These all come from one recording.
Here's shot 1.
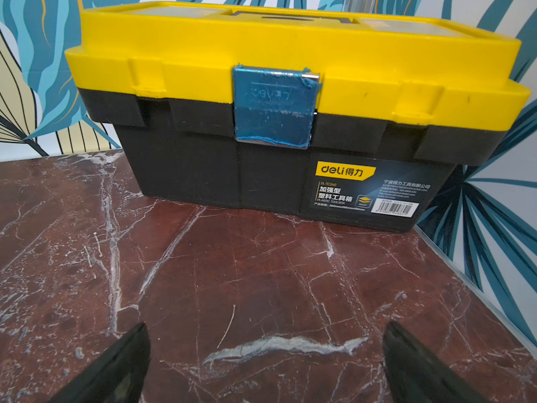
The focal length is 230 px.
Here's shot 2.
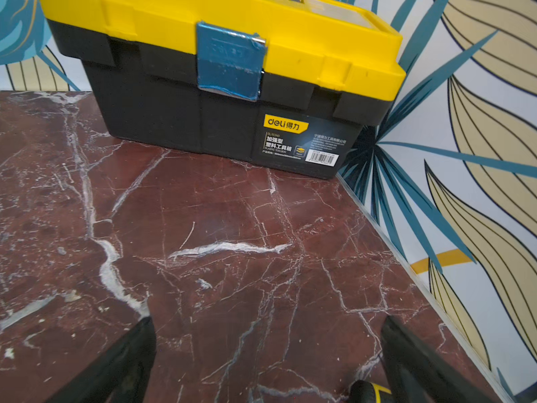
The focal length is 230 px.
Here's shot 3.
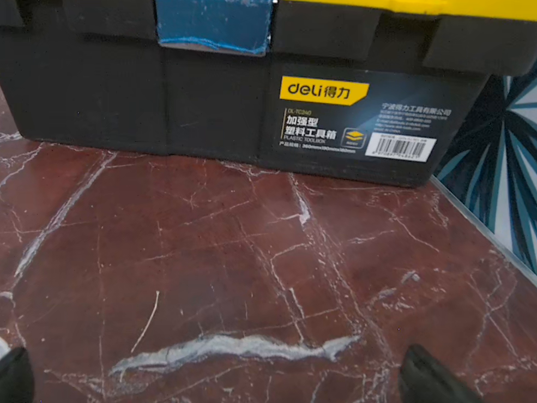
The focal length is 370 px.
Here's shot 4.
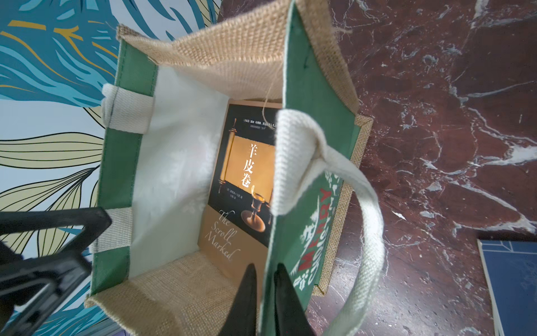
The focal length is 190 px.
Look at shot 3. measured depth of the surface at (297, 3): 0.191 m.
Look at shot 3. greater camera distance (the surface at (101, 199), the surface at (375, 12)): The surface at (101, 199).
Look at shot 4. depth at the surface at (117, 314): 0.180 m.
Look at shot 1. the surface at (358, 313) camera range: 0.210 m.
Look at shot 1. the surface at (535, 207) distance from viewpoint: 0.226 m.
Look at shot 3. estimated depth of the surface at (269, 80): 0.235 m.
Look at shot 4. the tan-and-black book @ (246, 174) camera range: 0.233 m.
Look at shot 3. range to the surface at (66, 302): 0.202 m.
